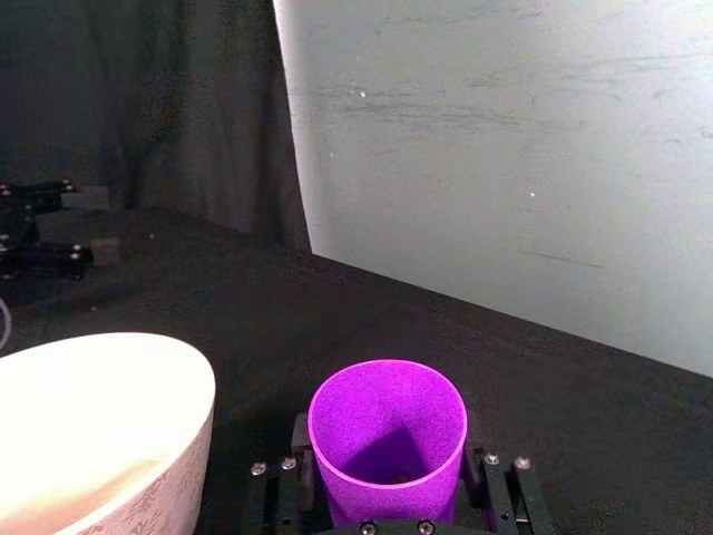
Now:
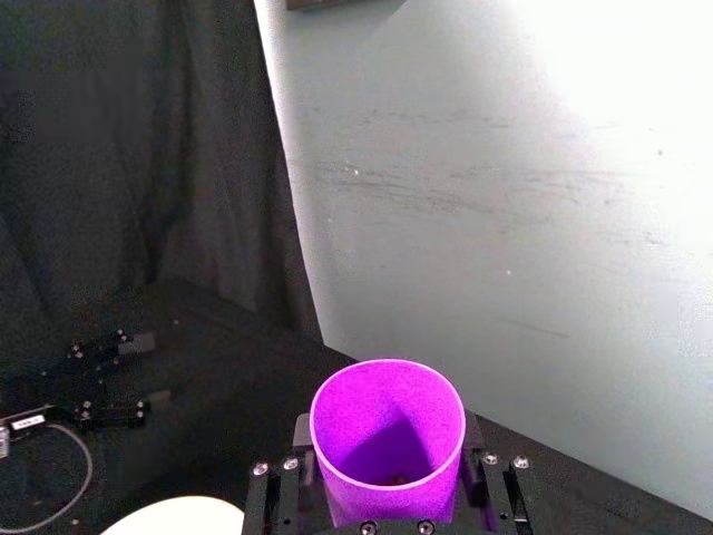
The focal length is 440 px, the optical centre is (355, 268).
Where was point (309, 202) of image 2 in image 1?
[309, 136]
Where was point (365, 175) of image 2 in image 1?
[373, 97]
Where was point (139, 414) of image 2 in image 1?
[74, 256]
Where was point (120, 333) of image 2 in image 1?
[66, 183]
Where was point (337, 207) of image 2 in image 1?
[340, 139]
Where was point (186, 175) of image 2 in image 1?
[175, 92]
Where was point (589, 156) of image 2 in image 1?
[637, 38]
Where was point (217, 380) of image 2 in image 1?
[191, 281]
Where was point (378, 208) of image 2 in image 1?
[385, 134]
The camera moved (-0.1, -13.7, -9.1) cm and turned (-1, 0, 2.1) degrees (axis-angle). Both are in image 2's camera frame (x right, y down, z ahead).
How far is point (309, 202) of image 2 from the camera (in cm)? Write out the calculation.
Match in image 1: (309, 136)
Lens distortion: small
Corrected for the turn = (309, 136) rotated by (1, 0, -2.1) degrees = (304, 129)
Disparity in y = 129 − 202 = -73 px
Pixels from centre = 129 − 268 = -139 px
Depth = (focal length × move down − pixels from centre × move ahead) / disparity = (440 × (-13.7) − (-139) × (-9.1)) / (-73) = (-6028 − 1264.9) / (-73) = -7292.9 / (-73) = 99.9 cm
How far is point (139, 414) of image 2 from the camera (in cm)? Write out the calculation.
Match in image 1: (74, 256)
Lens distortion: small
Corrected for the turn = (74, 256) rotated by (1, 0, -2.1) degrees = (73, 259)
Disparity in y = 259 − 414 = -155 px
Pixels from centre = 259 − 268 = -9 px
Depth = (focal length × move down − pixels from centre × move ahead) / disparity = (440 × (-13.7) − (-9) × (-9.1)) / (-155) = (-6028 − 81.9) / (-155) = -6109.9 / (-155) = 39.4 cm
